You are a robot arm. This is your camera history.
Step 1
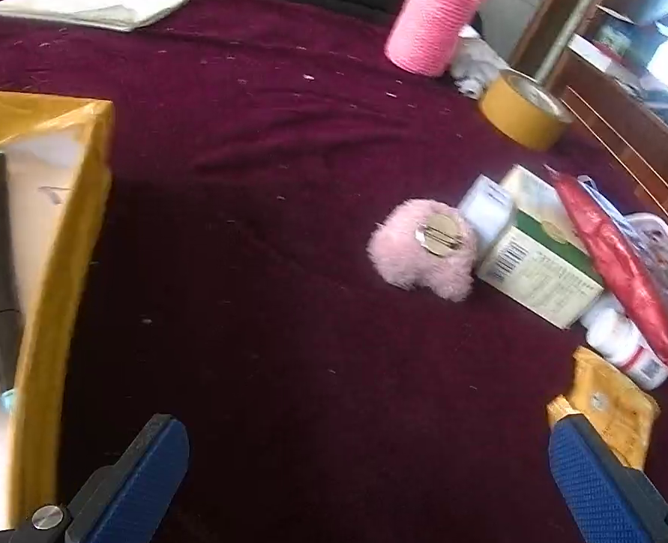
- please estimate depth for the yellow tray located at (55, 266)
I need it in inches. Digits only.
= 5.1
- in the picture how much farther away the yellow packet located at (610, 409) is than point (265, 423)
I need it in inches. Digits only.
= 1.1
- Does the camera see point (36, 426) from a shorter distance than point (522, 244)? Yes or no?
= Yes
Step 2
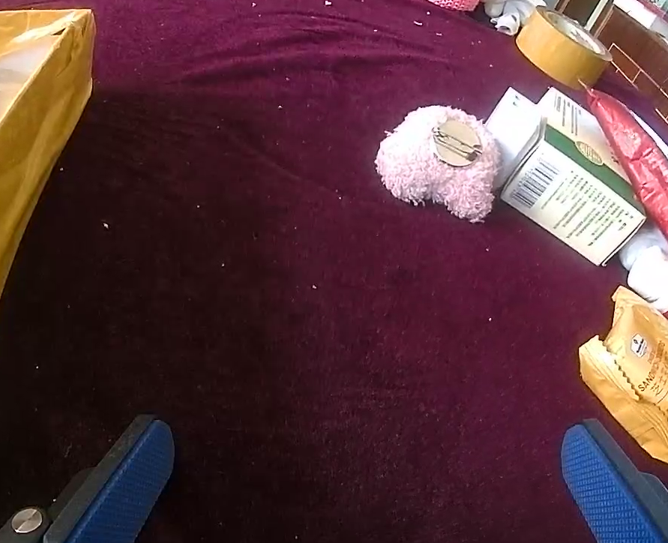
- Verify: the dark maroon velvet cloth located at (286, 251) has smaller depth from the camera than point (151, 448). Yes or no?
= No
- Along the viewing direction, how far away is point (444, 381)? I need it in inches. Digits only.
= 5.8
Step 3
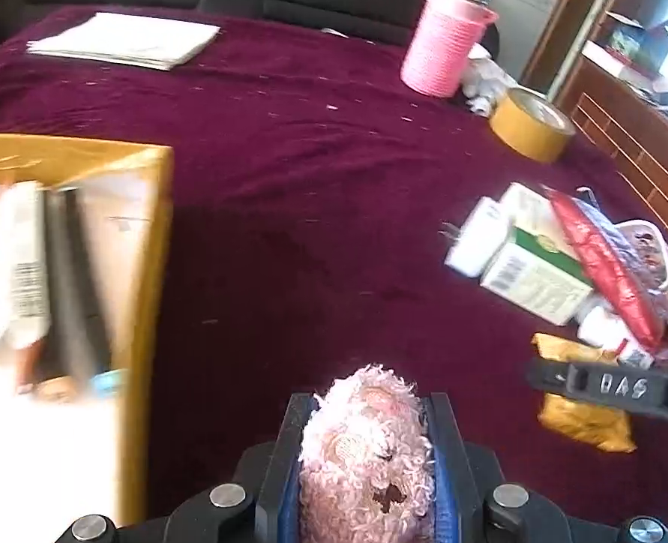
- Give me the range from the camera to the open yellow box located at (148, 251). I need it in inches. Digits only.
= 7.9
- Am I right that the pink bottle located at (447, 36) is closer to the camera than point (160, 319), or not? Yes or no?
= No
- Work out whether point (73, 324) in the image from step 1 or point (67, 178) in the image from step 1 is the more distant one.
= point (67, 178) in the image from step 1
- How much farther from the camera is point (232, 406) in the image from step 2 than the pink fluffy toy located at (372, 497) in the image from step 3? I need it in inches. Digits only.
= 1.6
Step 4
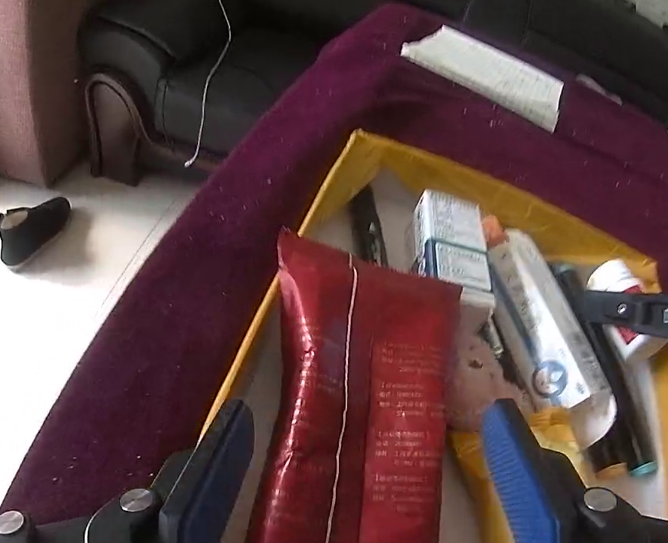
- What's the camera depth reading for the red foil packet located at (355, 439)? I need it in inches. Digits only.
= 5.8
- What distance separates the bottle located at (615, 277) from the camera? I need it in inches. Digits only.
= 9.3
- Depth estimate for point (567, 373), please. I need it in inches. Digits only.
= 8.0
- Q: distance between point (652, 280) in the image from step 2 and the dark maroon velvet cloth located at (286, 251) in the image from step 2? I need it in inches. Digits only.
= 7.4
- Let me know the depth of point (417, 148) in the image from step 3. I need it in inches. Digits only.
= 17.1
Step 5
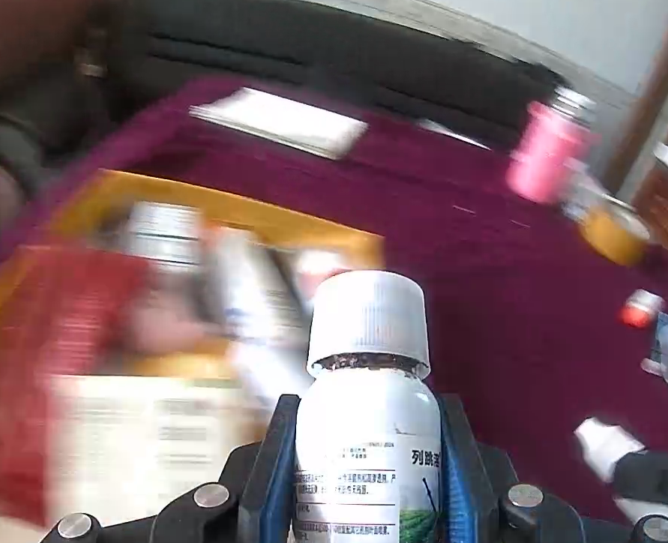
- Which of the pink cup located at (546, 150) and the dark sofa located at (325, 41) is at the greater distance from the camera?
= dark sofa
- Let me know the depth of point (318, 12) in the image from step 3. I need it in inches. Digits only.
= 50.9
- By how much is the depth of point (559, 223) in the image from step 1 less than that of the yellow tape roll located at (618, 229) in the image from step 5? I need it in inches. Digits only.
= 11.7
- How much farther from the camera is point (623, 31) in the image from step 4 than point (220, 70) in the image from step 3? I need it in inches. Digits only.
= 27.2
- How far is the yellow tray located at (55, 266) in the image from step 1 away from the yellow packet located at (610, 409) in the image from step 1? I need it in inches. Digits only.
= 9.5
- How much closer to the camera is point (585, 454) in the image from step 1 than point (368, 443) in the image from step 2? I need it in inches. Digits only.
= 1.7
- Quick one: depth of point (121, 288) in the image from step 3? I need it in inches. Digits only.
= 8.3
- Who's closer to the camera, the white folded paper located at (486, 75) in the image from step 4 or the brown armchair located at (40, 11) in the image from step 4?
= white folded paper
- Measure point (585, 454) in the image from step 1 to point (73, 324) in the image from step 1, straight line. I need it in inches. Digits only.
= 6.8
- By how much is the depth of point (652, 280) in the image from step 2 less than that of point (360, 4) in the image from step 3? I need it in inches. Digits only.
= 44.1
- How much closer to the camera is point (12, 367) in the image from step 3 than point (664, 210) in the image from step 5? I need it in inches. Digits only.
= 42.2
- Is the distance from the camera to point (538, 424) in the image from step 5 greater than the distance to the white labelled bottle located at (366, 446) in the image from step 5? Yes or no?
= Yes
